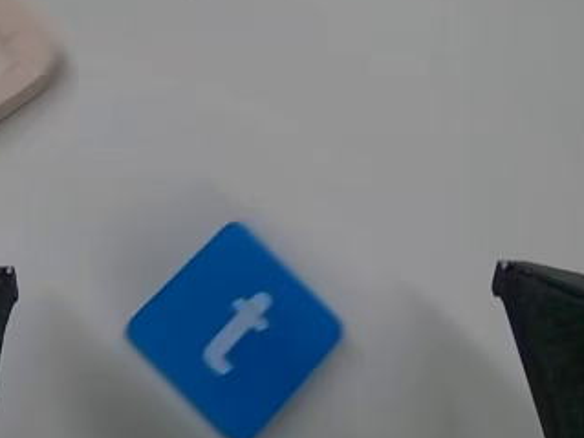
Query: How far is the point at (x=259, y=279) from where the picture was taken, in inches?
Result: 5.3 in
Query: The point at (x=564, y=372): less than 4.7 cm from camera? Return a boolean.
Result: false
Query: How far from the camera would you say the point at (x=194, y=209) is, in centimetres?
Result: 14.2 cm
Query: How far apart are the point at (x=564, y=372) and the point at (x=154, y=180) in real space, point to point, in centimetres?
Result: 8.2 cm
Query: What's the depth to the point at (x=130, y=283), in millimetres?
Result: 133 mm
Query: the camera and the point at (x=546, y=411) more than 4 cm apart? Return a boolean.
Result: true
